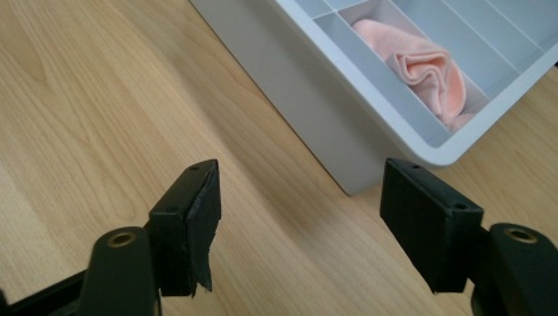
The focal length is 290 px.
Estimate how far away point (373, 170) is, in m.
0.165
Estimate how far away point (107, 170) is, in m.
0.165
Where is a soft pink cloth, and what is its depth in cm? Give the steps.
Position in the image: (417, 58)
Opposite edges: (403, 79), (438, 46)
Span in pixels = √((438 − 403)² + (79 − 46)²) = 48 px
Actual span ≈ 2.8 cm
Depth = focal length × actual span / span in pixels = 290 × 2.8 / 48 = 16.9 cm
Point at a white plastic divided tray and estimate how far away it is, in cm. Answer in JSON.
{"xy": [361, 120], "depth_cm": 15.1}
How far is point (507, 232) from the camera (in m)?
0.063
